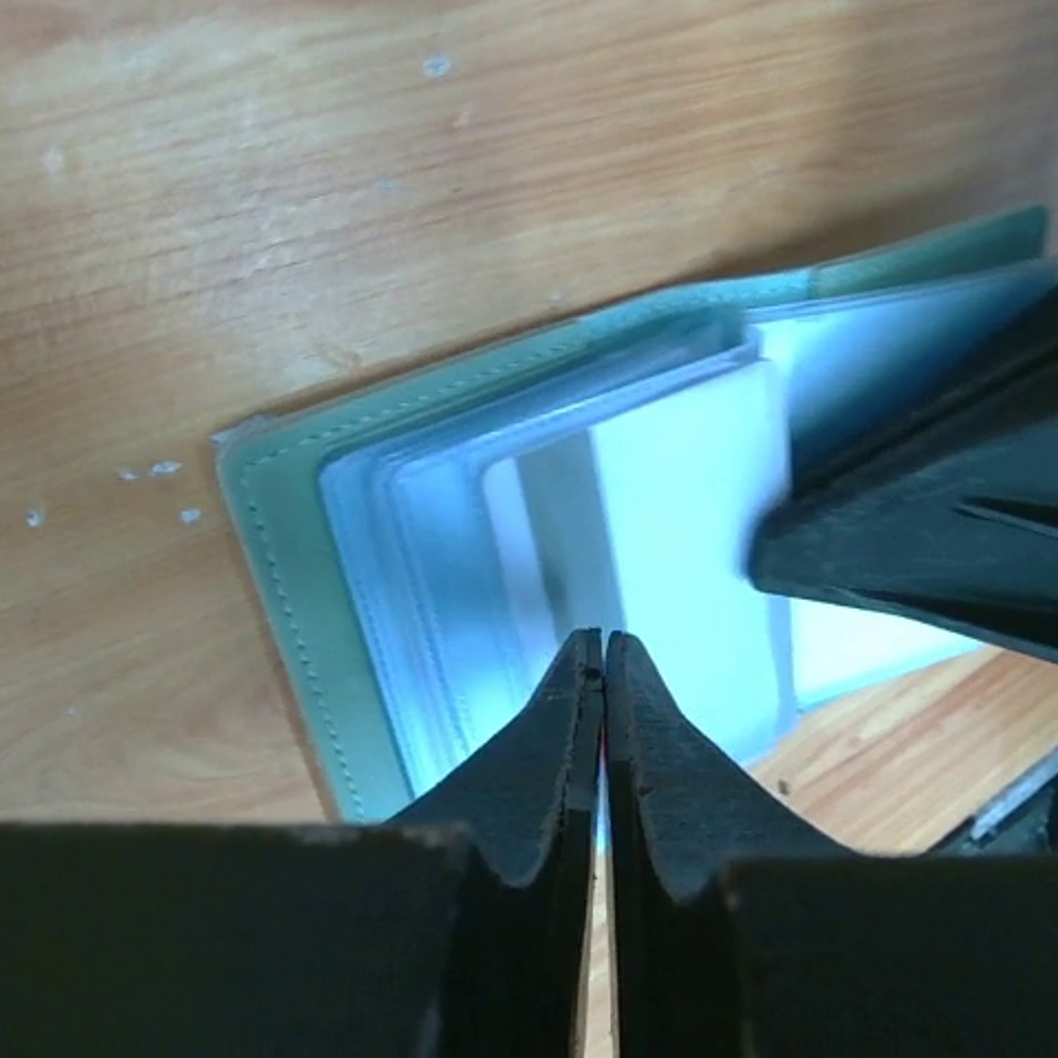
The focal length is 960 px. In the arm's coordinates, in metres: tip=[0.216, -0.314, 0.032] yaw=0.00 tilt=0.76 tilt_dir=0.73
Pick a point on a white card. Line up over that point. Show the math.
White card: at (664, 521)
Going straight down, the gripper lands at: (562, 622)
Error right in the picture: about 0.019 m
Error up in the picture: about 0.014 m
Picture right, in the arm's axes = (cos(yaw), sin(yaw)) = (cos(0.00), sin(0.00)) = (1.000, 0.000)
Picture up, in the arm's axes = (-sin(yaw), cos(yaw)) = (0.000, 1.000)
Move = error right * picture right + error up * picture up = 0.019 * (1.000, 0.000) + 0.014 * (0.000, 1.000) = (0.019, 0.014) m
Target = tip + move = (0.216, -0.314) + (0.019, 0.014) = (0.235, -0.300) m
Distance to move = sqrt(0.019^2 + 0.014^2) = 0.024 m
Lined up already (within 0.02 m)? 0.024 >= 0.02, so no
